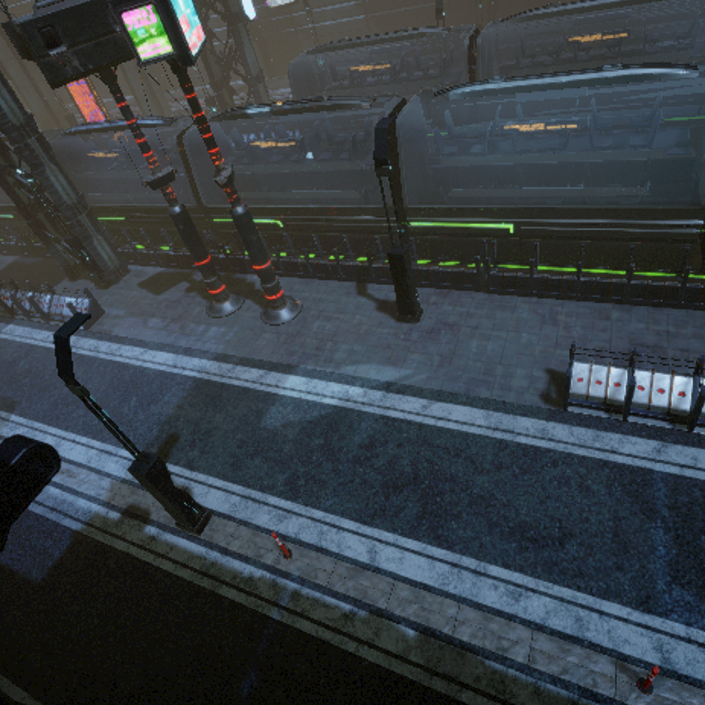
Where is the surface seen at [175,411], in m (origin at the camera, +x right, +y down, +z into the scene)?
(-5.11, 1.68, 14.16)

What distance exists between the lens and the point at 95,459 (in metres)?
13.6

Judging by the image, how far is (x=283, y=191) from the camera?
59.1 ft

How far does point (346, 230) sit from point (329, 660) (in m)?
12.7

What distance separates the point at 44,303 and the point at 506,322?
17.7 meters

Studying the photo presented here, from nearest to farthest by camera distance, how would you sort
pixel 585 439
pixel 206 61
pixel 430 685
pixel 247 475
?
1. pixel 430 685
2. pixel 585 439
3. pixel 247 475
4. pixel 206 61

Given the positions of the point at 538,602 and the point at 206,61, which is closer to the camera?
the point at 538,602

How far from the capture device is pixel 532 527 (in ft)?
31.8

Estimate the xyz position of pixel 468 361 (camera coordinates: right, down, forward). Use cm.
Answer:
(308, 21, 1300)

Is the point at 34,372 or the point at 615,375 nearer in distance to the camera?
the point at 615,375

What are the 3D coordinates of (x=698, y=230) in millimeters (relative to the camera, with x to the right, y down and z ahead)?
(8937, -3175, 12509)

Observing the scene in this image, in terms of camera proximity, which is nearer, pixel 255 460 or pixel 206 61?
pixel 255 460

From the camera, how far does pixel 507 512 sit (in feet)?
32.8

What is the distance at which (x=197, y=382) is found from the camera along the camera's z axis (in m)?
14.8

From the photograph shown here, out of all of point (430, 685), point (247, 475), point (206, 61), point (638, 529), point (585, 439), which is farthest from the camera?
point (206, 61)

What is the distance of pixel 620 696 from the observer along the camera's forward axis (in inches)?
301

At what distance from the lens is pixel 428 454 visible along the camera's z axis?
11.3 metres

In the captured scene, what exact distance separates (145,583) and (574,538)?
884 centimetres

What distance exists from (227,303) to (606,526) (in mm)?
12949

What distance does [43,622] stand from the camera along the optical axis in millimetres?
10586

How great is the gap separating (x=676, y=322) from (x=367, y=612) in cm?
1020

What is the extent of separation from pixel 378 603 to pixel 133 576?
18.0 feet

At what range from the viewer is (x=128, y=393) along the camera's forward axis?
15191mm
